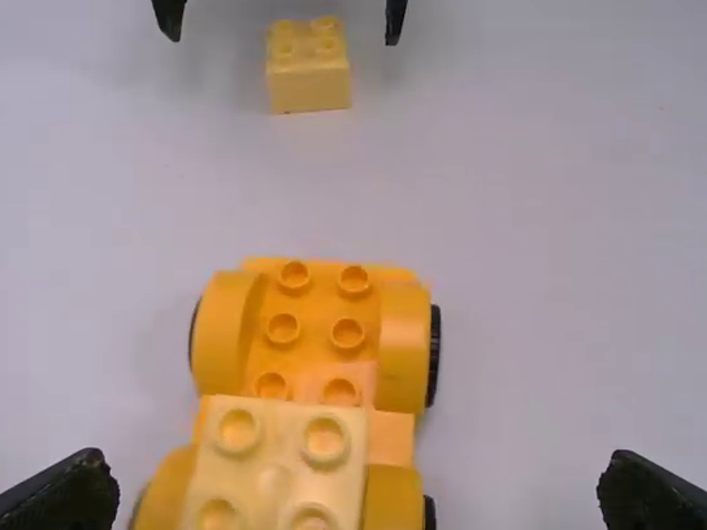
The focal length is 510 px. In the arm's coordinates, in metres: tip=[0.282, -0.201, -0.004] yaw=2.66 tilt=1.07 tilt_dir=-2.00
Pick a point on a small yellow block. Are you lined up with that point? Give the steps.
Small yellow block: pixel (307, 63)
Where the gripper would land if it went straight down: (354, 478)
Gap right in the picture ≈ -0.017 m
Gap up in the picture ≈ 0.154 m
Picture right, in the arm's axes = (cos(yaw), sin(yaw)) = (cos(2.66), sin(2.66)) = (-0.886, 0.463)
Picture up, in the arm's axes = (-sin(yaw), cos(yaw)) = (-0.463, -0.886)
Move = gap right × picture right + gap up × picture up = -0.017 × (-0.886, 0.463) + 0.154 × (-0.463, -0.886) = (-0.056, -0.144) m
Target = tip + move = (0.282, -0.201) + (-0.056, -0.144) = (0.226, -0.345) m
Distance to move = √((-0.056)² + (-0.144)²) = 0.155 m
Lined up (within 0.02 m)? 0.155 ≥ 0.02, so no
